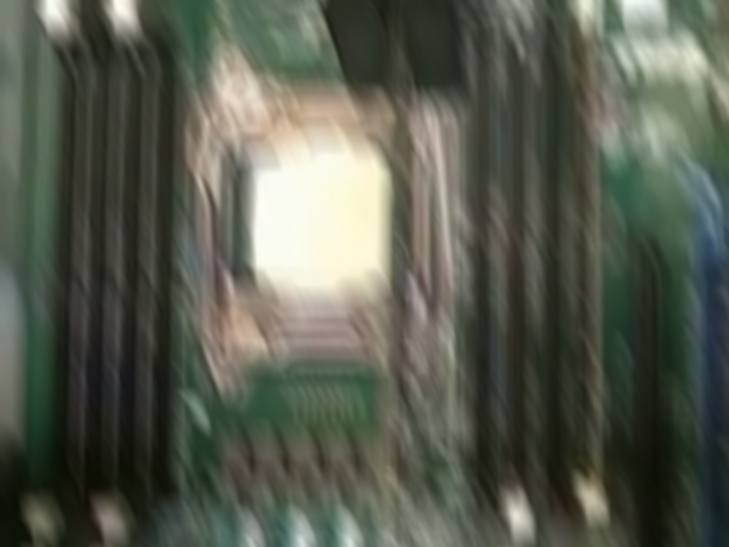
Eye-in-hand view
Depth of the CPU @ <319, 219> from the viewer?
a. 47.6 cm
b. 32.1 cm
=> b. 32.1 cm
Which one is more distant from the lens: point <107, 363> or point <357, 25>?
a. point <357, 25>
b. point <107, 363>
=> b. point <107, 363>
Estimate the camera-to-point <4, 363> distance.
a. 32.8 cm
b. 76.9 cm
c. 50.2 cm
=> a. 32.8 cm
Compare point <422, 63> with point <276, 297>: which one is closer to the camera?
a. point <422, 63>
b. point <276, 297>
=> a. point <422, 63>
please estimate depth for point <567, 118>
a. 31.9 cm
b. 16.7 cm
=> a. 31.9 cm
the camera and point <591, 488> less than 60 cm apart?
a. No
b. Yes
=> b. Yes
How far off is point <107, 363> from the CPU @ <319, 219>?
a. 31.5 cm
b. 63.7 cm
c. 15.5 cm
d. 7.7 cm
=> d. 7.7 cm
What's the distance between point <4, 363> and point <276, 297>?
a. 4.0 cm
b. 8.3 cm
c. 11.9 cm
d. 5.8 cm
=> b. 8.3 cm
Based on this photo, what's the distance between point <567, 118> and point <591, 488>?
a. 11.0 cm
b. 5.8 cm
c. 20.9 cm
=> a. 11.0 cm
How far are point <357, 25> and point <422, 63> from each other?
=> 1.5 cm.
